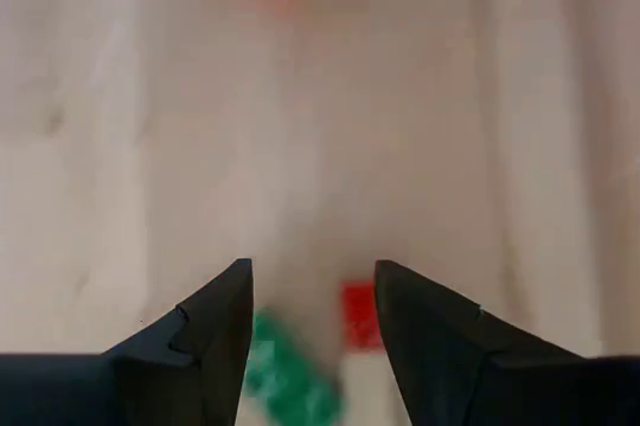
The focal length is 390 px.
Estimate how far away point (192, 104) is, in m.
0.209
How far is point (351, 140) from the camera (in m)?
0.205
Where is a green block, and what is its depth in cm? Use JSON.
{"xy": [281, 373], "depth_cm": 18.1}
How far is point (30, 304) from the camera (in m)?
0.206
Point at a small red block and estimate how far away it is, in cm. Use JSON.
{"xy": [360, 318], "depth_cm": 18.6}
